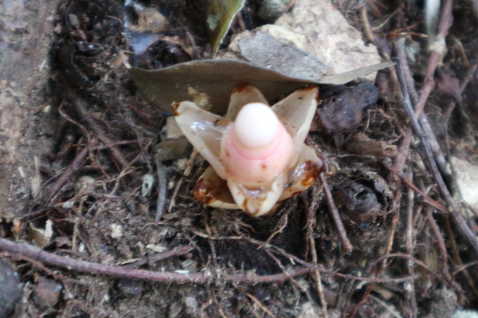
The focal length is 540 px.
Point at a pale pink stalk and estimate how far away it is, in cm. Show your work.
Pixel: (256, 146)
Endpoints: (250, 186), (261, 103)
Apparent size = sqrt((261 - 250)^2 + (186 - 103)^2) = 84 px
True size ≈ 1.8 cm
Distance = focal length * true size / apparent size = 540 * 1.8 / 84 = 11.6 cm
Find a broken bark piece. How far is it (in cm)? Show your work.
Pixel: (279, 55)
Endpoints: (238, 40), (321, 72)
Apparent size = sqrt((321 - 238)^2 + (72 - 40)^2) = 89 px
True size ≈ 2.3 cm
Distance = focal length * true size / apparent size = 540 * 2.3 / 89 = 14.0 cm
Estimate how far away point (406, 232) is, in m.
0.146
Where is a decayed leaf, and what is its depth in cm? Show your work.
Pixel: (224, 81)
Endpoints: (136, 83), (393, 64)
Apparent size = sqrt((393 - 136)^2 + (83 - 64)^2) = 258 px
True size ≈ 6.3 cm
Distance = focal length * true size / apparent size = 540 * 6.3 / 258 = 13.2 cm
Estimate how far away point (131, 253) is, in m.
0.135
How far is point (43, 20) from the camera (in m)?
0.144
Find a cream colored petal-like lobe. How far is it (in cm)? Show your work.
Pixel: (297, 115)
Endpoints: (291, 164), (301, 88)
Apparent size = sqrt((301 - 291)^2 + (164 - 88)^2) = 77 px
True size ≈ 1.8 cm
Distance = focal length * true size / apparent size = 540 * 1.8 / 77 = 12.6 cm
